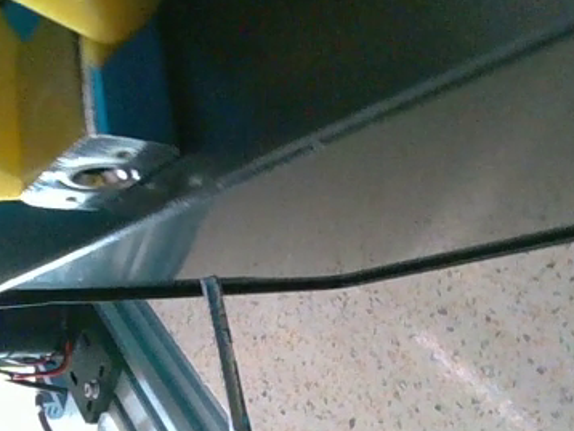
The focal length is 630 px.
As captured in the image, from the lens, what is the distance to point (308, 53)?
0.075 m

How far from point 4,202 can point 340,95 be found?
0.098 m

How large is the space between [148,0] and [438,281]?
7.90 inches

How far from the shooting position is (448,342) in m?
0.257

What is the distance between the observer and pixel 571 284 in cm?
22.3

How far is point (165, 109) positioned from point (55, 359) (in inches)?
18.82

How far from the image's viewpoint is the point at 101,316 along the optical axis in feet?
1.591

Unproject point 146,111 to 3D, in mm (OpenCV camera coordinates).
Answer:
(-20, -14, 88)

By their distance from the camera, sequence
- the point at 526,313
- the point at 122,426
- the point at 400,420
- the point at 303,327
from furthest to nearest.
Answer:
the point at 122,426 → the point at 303,327 → the point at 400,420 → the point at 526,313

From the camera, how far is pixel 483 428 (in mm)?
243

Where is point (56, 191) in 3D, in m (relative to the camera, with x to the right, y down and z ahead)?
(-0.036, -0.004, 0.098)

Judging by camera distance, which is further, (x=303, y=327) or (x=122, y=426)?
(x=122, y=426)

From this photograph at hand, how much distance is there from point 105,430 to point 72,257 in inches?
15.41

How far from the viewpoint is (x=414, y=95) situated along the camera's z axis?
6.7 cm

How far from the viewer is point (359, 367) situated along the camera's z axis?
29.0cm

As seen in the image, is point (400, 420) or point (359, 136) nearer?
point (359, 136)

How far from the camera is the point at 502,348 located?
23.9 cm

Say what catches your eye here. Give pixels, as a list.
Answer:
- key (225, 367)
